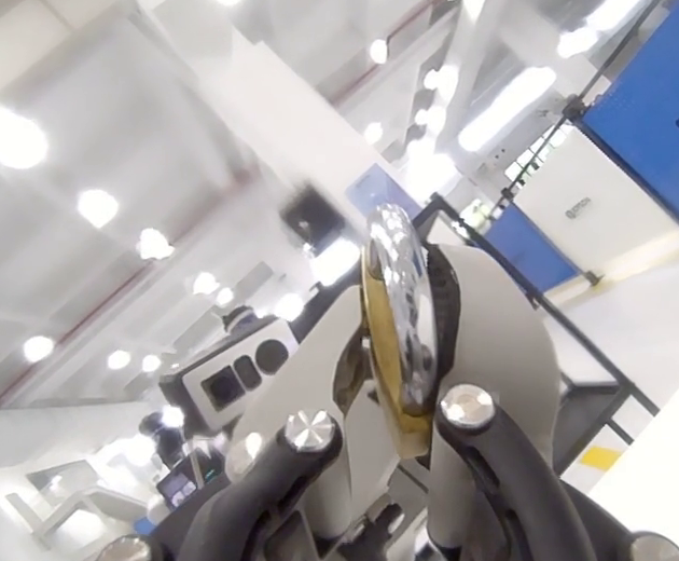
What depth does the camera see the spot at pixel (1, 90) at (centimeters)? 351.4
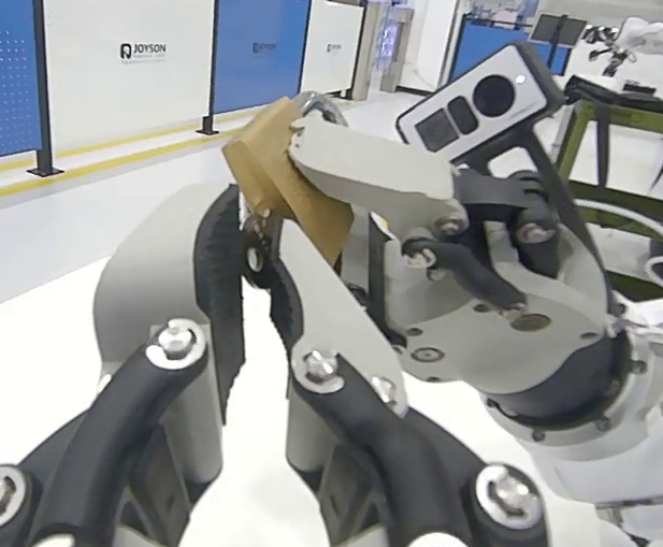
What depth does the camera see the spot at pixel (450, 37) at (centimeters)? 547.5
